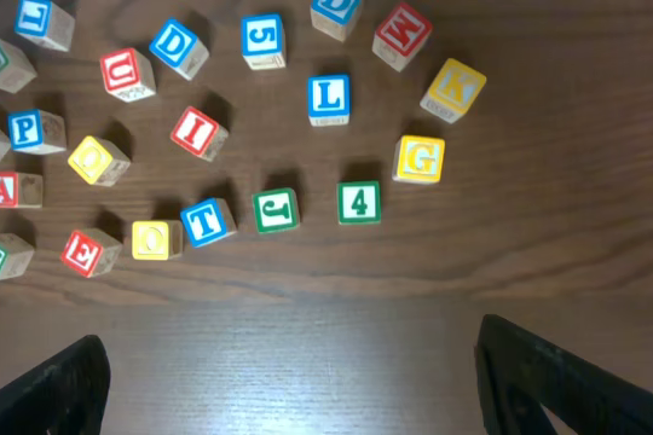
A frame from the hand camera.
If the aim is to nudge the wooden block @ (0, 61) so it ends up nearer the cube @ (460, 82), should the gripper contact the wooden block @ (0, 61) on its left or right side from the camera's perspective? left
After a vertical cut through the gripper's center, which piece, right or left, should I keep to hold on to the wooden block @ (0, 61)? left
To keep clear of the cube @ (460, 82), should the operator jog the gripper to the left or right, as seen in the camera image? left
